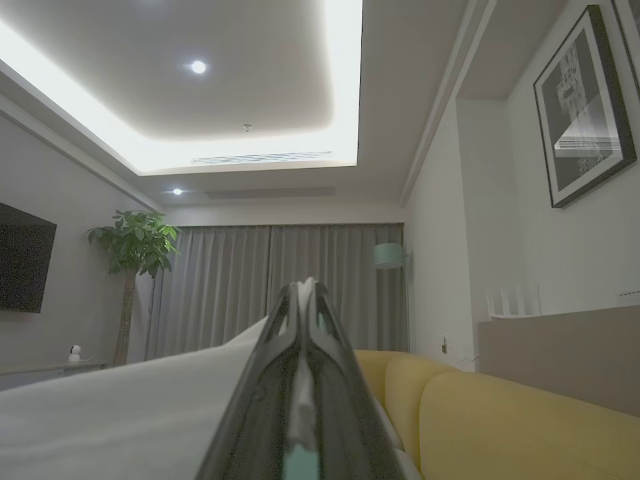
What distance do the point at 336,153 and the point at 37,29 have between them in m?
2.269

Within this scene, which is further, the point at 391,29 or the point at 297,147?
the point at 297,147

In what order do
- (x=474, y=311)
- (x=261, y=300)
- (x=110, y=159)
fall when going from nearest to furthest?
(x=474, y=311) < (x=110, y=159) < (x=261, y=300)

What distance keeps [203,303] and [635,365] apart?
364.7 cm

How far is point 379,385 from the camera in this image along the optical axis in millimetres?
2340

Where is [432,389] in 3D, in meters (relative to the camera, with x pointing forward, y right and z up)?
(1.226, 0.424, -0.564)

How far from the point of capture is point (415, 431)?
1.364 metres

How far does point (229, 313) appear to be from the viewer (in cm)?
362.4

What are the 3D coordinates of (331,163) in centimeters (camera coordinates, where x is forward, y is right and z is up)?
(311.2, 10.2, 70.4)

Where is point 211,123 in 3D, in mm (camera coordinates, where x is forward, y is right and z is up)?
(2823, -923, 991)

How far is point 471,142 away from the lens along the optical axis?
1865 mm

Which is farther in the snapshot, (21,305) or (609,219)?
(21,305)

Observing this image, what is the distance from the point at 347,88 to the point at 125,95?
1.689m

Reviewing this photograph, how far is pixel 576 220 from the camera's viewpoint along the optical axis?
1293mm

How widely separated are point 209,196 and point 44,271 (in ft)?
6.051

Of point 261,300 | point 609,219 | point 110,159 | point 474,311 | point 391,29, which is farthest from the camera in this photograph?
point 261,300

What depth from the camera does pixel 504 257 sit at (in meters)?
1.663

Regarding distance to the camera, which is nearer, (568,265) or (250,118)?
(568,265)

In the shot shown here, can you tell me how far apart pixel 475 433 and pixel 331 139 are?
102.91 inches

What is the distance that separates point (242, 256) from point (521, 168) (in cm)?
287.6

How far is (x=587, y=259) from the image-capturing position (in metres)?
1.214

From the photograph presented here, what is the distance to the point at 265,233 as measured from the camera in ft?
12.680

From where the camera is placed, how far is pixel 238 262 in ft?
12.419
